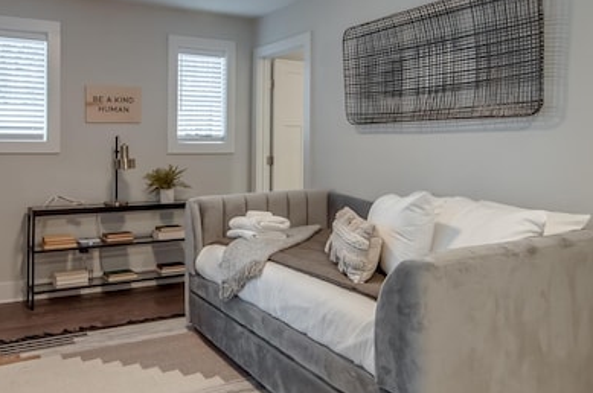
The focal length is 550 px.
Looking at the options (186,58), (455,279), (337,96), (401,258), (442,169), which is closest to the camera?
(455,279)

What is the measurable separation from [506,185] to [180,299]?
2.56 meters

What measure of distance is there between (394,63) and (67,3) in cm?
259

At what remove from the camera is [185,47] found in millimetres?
4665

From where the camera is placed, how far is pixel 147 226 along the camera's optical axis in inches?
180

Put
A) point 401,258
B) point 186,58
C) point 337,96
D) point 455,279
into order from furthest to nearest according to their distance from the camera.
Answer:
point 186,58, point 337,96, point 401,258, point 455,279

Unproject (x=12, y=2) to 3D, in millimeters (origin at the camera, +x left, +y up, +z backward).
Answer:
(2121, 1454, -3937)

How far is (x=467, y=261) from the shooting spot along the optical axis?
71.4 inches

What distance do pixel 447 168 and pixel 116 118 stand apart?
2.69m

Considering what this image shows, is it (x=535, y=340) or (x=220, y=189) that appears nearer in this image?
(x=535, y=340)

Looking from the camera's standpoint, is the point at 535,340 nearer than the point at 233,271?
Yes

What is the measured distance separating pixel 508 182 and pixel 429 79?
0.75 metres

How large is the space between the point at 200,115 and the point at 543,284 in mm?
3470

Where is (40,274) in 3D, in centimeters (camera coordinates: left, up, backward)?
(198, -60, -417)

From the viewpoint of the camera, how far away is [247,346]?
9.07 ft

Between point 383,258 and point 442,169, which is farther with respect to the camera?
point 442,169

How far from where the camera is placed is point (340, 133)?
12.9 feet

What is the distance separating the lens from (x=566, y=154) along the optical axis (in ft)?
8.33

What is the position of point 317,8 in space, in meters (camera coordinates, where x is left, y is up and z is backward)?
(-0.16, 1.42, -4.10)

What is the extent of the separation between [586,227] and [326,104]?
211 cm

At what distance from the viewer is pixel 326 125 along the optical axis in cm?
407

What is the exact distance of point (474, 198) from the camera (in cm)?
296

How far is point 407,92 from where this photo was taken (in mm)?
3310
